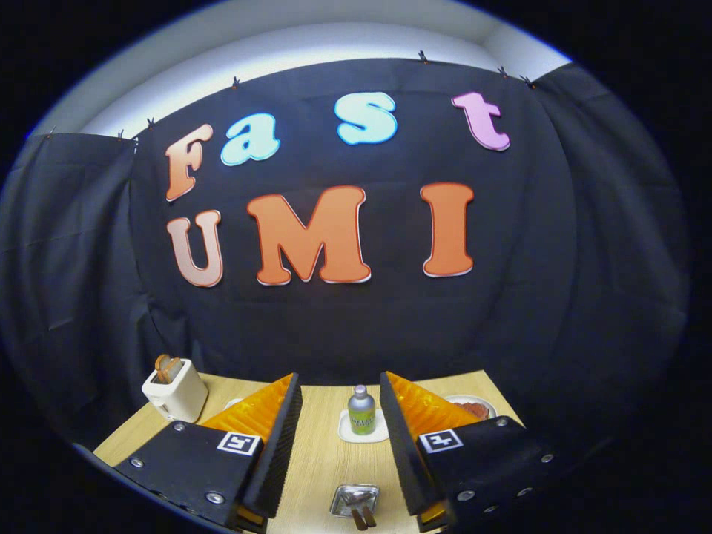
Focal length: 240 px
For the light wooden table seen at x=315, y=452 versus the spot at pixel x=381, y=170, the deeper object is the spot at pixel x=381, y=170.
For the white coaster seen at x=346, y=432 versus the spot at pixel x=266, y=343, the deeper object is the spot at pixel x=266, y=343.
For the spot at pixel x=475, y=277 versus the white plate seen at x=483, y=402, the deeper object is the spot at pixel x=475, y=277.
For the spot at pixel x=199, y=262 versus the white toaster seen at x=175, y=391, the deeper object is the spot at pixel x=199, y=262.
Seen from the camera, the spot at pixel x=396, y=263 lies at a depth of 67.6 cm.
